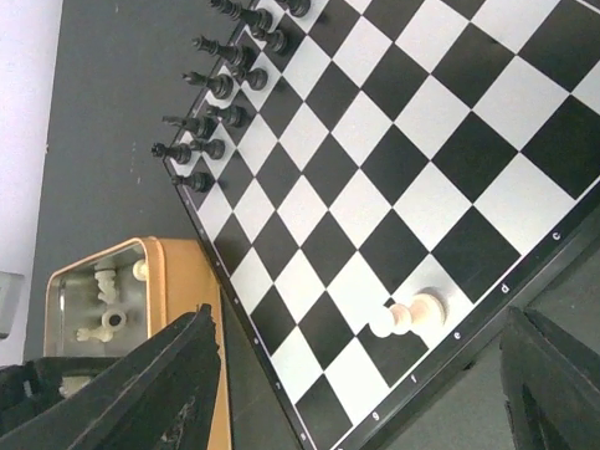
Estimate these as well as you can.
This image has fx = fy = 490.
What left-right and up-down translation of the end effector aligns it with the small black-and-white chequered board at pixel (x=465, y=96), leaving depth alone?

About 5.2 cm right and 0.0 cm up.

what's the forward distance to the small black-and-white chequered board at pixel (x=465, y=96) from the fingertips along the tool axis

15.4 cm or so.

